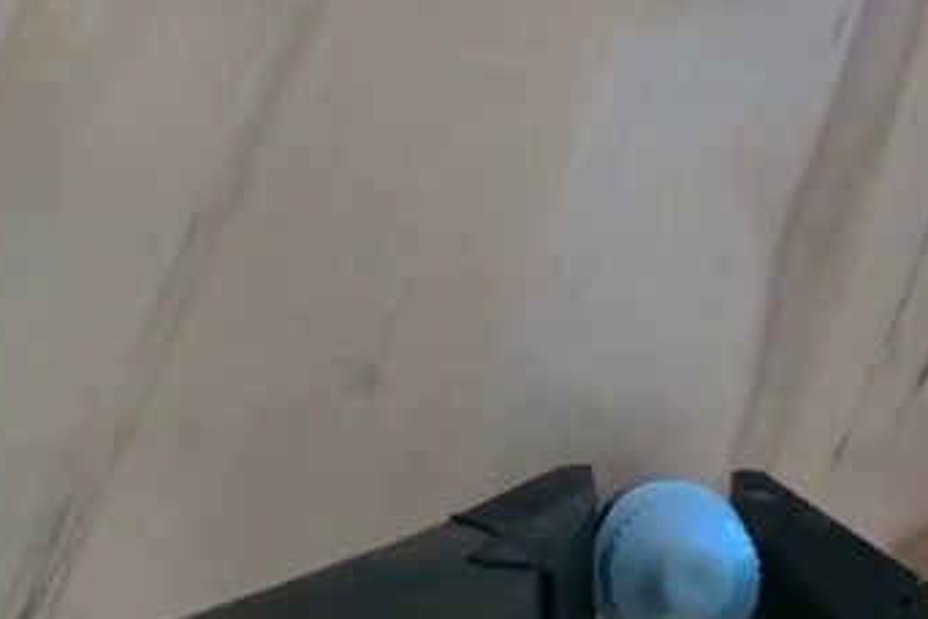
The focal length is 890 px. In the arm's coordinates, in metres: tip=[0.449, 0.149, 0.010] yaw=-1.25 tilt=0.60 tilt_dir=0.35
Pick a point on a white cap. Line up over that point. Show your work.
White cap: at (671, 563)
Spot straight below the gripper: (671, 507)
Offset right in the image ≈ -0.002 m
Offset up in the image ≈ -0.007 m
Image right, in the arm's axes = (cos(yaw), sin(yaw)) = (cos(-1.25), sin(-1.25)) = (0.315, -0.949)
Image up, in the arm's axes = (-sin(yaw), cos(yaw)) = (0.949, 0.315)
Move = offset right × image right + offset up × image up = -0.002 × (0.315, -0.949) + (-0.007) × (0.949, 0.315) = (-0.007, 0.000) m
Goal = tip + move = (0.449, 0.149) + (-0.007, 0.000) = (0.442, 0.149) m
Distance to move = √((-0.007)² + 0.000²) = 0.007 m
Lined up to begin with (within 0.02 m)? 0.007 < 0.02, so yes
